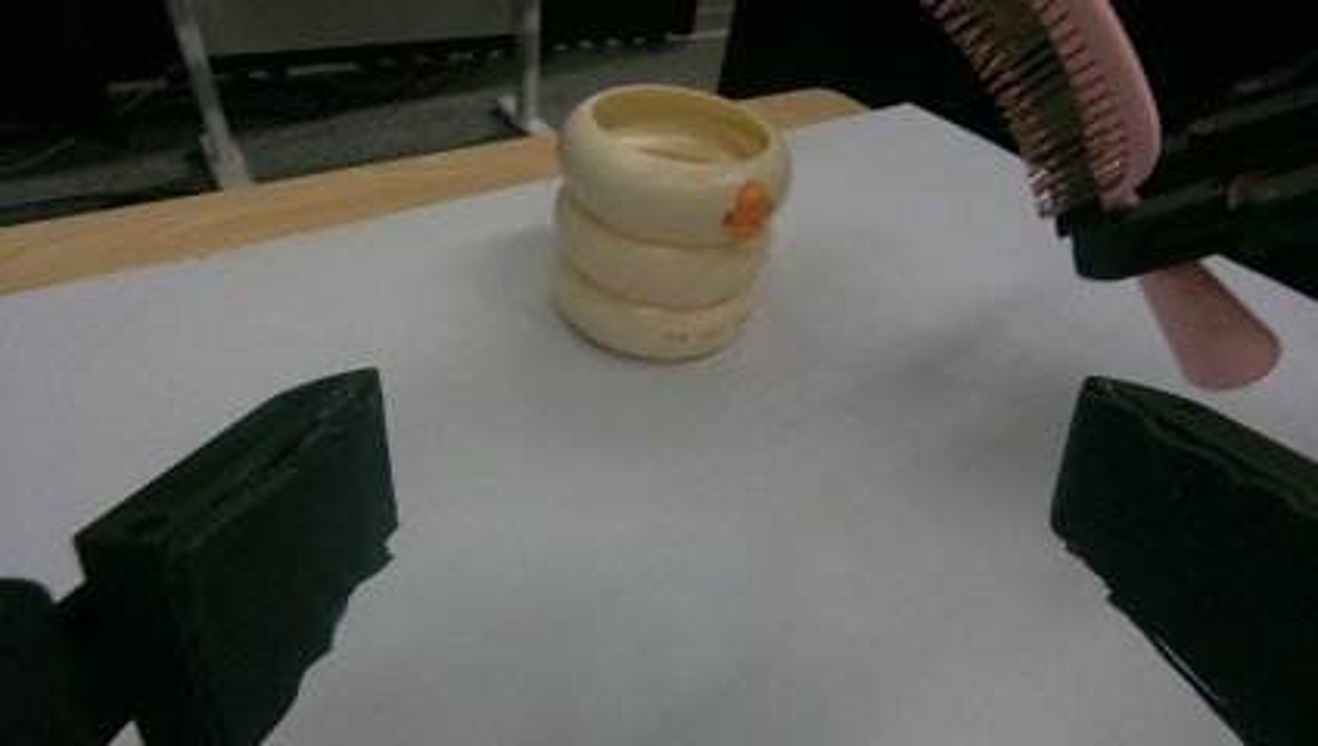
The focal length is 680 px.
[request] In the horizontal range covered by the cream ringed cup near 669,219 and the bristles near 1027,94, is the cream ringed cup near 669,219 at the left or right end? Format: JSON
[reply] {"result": "left"}
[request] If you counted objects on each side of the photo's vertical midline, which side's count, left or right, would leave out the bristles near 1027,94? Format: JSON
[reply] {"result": "left"}
